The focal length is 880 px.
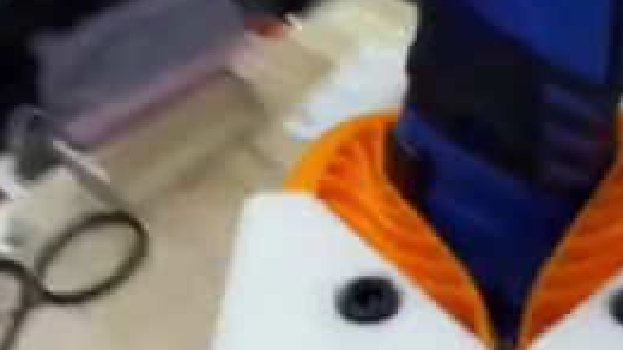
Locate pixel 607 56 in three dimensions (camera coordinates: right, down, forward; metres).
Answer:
(0.054, -0.021, 0.153)

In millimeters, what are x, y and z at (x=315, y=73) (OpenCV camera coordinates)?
(5, -119, 1034)

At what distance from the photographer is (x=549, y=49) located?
15.5 cm

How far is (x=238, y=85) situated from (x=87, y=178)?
0.175 meters

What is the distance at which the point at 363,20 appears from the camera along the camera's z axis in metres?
1.088

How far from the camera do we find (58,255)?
90.9 centimetres

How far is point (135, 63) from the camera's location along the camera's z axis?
0.920 meters

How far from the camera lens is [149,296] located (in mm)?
834

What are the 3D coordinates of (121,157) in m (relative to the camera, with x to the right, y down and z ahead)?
(-0.180, -0.021, 0.911)

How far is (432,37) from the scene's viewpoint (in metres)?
0.162

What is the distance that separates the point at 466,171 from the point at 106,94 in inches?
30.97

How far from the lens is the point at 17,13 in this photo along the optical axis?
9.077ft

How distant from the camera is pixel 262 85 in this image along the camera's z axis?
1048 millimetres

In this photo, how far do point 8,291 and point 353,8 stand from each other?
0.505m

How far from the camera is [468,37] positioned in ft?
0.524
